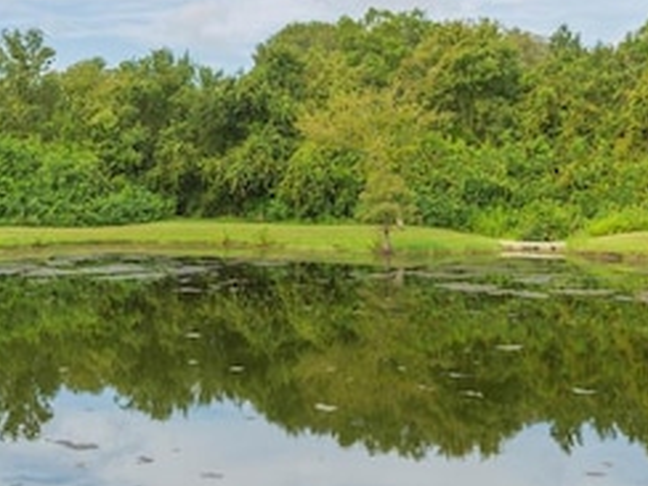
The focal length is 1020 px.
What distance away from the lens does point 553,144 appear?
170 ft

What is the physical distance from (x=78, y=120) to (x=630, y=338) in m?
40.6

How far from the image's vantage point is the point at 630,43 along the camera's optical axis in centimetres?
5924

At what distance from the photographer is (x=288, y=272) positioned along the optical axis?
3368 cm

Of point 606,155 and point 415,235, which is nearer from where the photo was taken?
point 415,235

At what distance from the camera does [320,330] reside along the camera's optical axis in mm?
21863

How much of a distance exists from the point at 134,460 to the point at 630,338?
38.6 feet

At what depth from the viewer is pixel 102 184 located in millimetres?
49797

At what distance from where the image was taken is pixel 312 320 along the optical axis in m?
23.4

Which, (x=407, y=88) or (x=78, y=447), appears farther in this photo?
(x=407, y=88)

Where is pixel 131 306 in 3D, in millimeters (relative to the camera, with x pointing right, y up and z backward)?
(-4753, -1557, -24868)

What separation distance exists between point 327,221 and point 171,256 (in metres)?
10.5

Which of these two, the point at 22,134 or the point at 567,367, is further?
the point at 22,134

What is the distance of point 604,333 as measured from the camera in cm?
2115

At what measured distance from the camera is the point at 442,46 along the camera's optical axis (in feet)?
182

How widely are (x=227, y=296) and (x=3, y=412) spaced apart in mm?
13232

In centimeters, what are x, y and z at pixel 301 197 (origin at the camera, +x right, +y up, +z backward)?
(-114, 215, -4814)

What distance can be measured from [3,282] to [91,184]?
2036 cm

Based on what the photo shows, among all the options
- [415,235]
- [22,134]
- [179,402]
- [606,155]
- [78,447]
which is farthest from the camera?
[22,134]

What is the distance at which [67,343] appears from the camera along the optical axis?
19.6 metres

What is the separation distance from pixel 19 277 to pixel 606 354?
61.3 feet

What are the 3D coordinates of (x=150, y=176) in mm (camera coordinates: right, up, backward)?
(-8885, 3383, -51206)

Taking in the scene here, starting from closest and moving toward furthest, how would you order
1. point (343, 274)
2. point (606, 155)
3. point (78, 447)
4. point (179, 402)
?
point (78, 447)
point (179, 402)
point (343, 274)
point (606, 155)
